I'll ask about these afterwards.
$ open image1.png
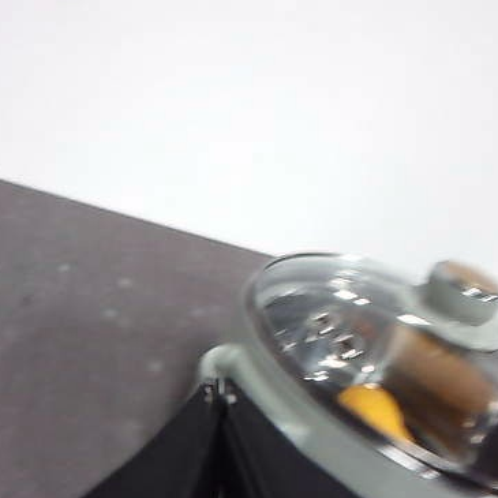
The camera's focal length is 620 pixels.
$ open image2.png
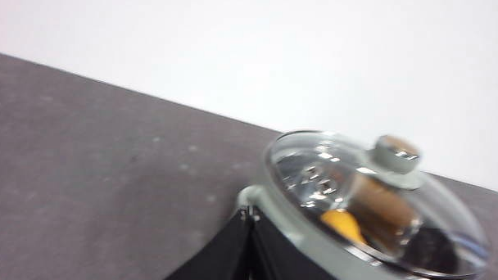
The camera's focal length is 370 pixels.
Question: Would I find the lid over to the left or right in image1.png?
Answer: right

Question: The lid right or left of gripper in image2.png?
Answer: right

